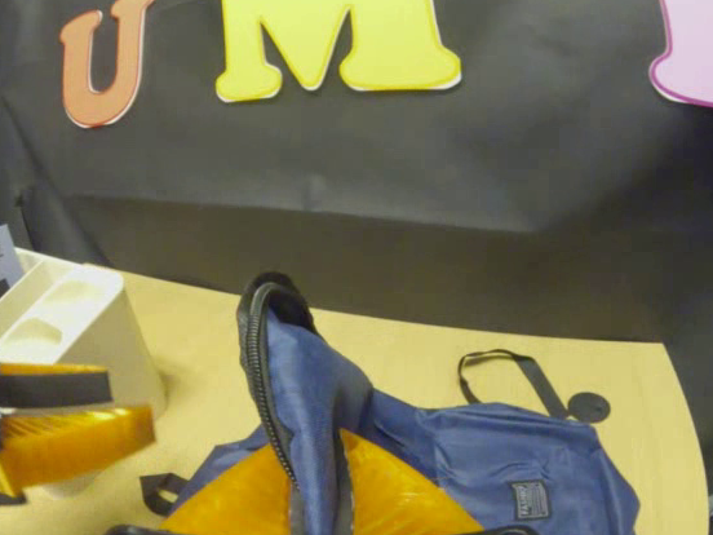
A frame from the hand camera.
**Question:** What's the camera's distance to the spot at pixel (623, 366)? [millimetres] Answer in a sentence.
**Answer:** The distance between the lens and the spot at pixel (623, 366) is 483 millimetres.

**Question:** If I'm looking through this camera, how far away is the spot at pixel (54, 277)? [millimetres] Answer in a sentence.
**Answer:** From where the picture was taken, the spot at pixel (54, 277) is about 433 millimetres away.

**Question:** Does the spot at pixel (558, 26) fall at a range of less than 200 millimetres from the camera?
**Answer:** no

